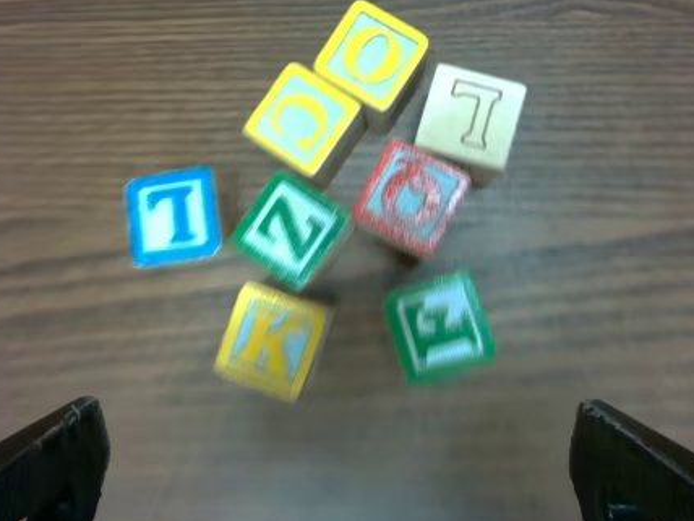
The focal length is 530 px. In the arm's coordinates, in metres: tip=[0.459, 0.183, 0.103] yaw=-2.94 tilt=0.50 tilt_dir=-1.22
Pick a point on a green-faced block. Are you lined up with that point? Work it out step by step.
Green-faced block: pixel (435, 312)
Spot straight below the gripper: (359, 347)
Error right in the picture ≈ 0.025 m
Error up in the picture ≈ 0.016 m
Picture right, in the arm's axes = (cos(yaw), sin(yaw)) = (cos(-2.94), sin(-2.94)) = (-0.980, -0.200)
Picture up, in the arm's axes = (-sin(yaw), cos(yaw)) = (0.200, -0.980)
Move = error right × picture right + error up × picture up = 0.025 × (-0.980, -0.200) + 0.016 × (0.200, -0.980) = (-0.021, -0.021) m
Target = tip + move = (0.459, 0.183) + (-0.021, -0.021) = (0.438, 0.162) m
Distance to move = √((-0.021)² + (-0.021)²) = 0.030 m
Lined up (within 0.02 m)? 0.030 ≥ 0.02, so no
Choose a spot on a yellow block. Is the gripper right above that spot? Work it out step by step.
Yellow block: pixel (278, 323)
Spot straight below the gripper: (359, 347)
Error right in the picture ≈ -0.025 m
Error up in the picture ≈ 0.011 m
Picture right, in the arm's axes = (cos(yaw), sin(yaw)) = (cos(-2.94), sin(-2.94)) = (-0.980, -0.200)
Picture up, in the arm's axes = (-sin(yaw), cos(yaw)) = (0.200, -0.980)
Move = error right × picture right + error up × picture up = -0.025 × (-0.980, -0.200) + 0.011 × (0.200, -0.980) = (0.027, -0.006) m
Target = tip + move = (0.459, 0.183) + (0.027, -0.006) = (0.486, 0.177) m
Distance to move = √(0.027² + (-0.006)²) = 0.028 m
Lined up (within 0.02 m)? 0.028 ≥ 0.02, so no
